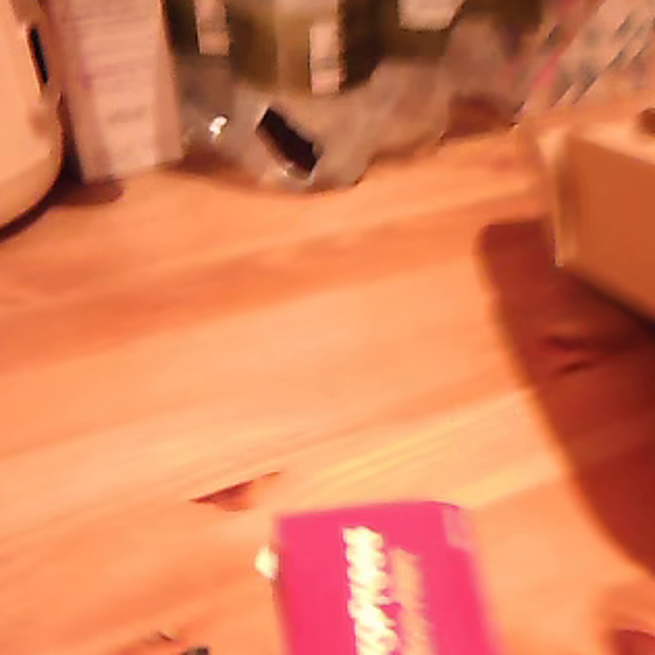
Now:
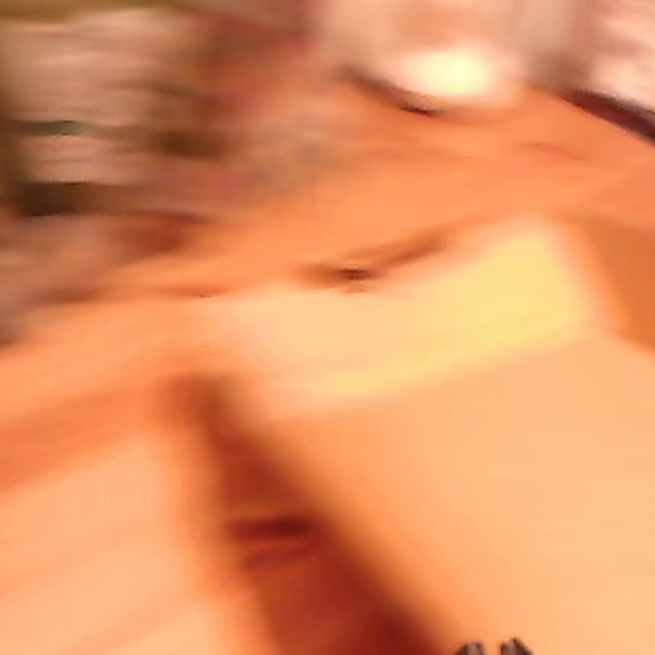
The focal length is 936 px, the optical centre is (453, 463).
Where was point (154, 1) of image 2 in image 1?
out of view
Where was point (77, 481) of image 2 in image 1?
[405, 287]
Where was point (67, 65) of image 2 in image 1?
out of view
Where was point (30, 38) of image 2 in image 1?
out of view
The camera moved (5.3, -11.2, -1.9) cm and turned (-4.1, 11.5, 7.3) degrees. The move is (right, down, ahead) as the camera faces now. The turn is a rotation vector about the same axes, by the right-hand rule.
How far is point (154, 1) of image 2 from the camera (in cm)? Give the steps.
Same point in image 1: out of view, so can't triangulate
Depth by eye ≈ 46.6 cm
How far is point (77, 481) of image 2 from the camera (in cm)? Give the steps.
Same point in image 1: (405, 287)
Lens distortion: small
Corrected for the turn = (405, 287) rotated by (4.1, -11.5, -7.3) degrees = (182, 230)
Disparity in y = 230 − 481 = -251 px
Pixels from centre = 230 − 463 = -233 px
Depth = (focal length × move down − pixels from centre × move ahead) ÷ disparity = (936 × (-11.2) − (-233) × (-1.9)) ÷ (-251) = (-10483.2 − 442.7) ÷ (-251) = -10925.9 ÷ (-251) = 43.5 cm
